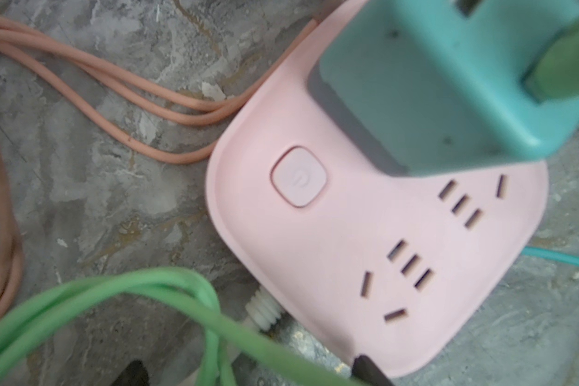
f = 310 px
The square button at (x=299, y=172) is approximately 0.015 m in width.
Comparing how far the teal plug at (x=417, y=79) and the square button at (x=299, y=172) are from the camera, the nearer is the teal plug.
